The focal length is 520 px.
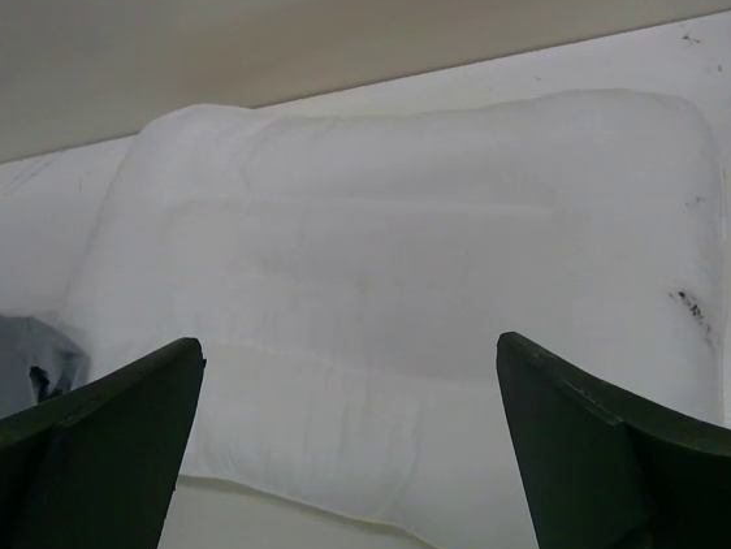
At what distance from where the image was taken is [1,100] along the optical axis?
23.28 inches

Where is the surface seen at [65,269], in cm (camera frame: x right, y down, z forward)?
(-35.3, -0.6, 59.6)

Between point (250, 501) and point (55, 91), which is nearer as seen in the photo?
point (250, 501)

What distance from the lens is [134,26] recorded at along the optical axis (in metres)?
0.491

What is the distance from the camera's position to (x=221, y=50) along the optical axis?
1.684 feet

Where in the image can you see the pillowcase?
[0,361]

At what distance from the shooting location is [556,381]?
102 mm

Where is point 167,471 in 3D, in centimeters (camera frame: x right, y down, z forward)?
(-4.8, 4.7, 12.1)

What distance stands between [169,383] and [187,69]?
0.501 metres

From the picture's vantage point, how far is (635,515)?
7.2 centimetres

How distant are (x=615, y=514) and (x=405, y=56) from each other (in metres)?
0.507

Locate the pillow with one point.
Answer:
[403,289]

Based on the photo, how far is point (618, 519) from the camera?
0.252 feet

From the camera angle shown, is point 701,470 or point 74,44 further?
point 74,44

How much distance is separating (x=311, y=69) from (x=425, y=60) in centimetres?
11.9

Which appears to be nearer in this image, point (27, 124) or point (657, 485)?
point (657, 485)

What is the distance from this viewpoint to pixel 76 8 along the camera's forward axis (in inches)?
18.65

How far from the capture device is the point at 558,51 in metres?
0.499

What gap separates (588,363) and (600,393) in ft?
0.832
